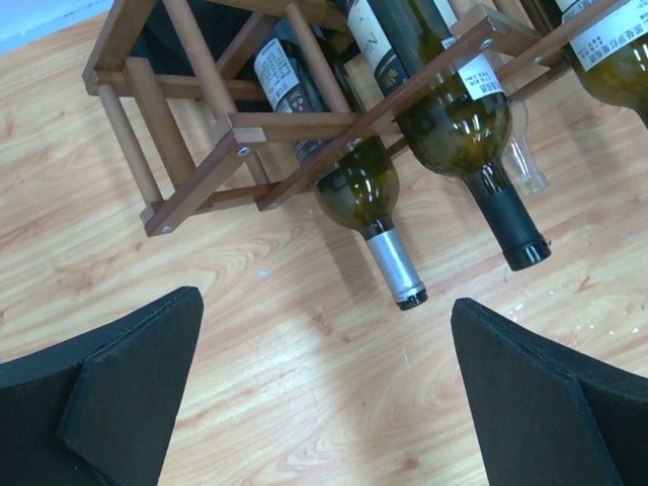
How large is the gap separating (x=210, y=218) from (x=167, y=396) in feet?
1.195

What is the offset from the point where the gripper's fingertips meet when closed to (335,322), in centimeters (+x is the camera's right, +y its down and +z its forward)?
(1.2, 6.3, 30.7)

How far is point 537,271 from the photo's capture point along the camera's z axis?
18.16 inches

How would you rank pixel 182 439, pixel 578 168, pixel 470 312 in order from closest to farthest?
pixel 470 312
pixel 182 439
pixel 578 168

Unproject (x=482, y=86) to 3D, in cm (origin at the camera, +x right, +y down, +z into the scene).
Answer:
(10.4, -10.3, 28.6)

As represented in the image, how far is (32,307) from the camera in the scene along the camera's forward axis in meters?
0.458

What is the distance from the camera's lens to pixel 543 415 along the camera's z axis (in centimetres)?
8.6

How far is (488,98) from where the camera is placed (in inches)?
11.31

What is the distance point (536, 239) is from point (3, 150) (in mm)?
538

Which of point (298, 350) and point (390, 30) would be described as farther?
point (298, 350)

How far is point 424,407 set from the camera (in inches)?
17.55

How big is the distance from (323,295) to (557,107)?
33.2 cm

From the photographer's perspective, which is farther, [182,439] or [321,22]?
[182,439]

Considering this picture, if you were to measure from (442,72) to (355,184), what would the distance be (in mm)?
126

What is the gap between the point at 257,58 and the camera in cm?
38.0

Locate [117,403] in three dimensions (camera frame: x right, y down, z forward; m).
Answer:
(-0.043, 0.034, 0.091)

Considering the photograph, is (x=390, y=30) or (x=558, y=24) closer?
(x=390, y=30)

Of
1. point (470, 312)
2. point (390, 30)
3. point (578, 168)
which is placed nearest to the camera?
point (470, 312)

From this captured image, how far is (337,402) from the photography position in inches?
17.58

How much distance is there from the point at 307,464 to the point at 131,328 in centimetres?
39.5

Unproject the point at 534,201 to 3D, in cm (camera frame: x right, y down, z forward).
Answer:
(22.7, -4.4, 47.0)

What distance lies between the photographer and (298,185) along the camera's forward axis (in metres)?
0.355

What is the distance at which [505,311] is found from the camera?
45.7cm

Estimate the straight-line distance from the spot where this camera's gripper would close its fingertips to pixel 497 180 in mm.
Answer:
204

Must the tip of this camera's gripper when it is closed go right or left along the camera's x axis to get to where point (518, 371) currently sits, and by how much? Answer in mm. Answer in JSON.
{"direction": "right", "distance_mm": 43}

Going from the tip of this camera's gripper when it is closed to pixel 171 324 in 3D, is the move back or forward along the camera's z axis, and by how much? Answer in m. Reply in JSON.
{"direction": "back", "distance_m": 0.027}

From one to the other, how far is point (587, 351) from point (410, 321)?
0.620 feet
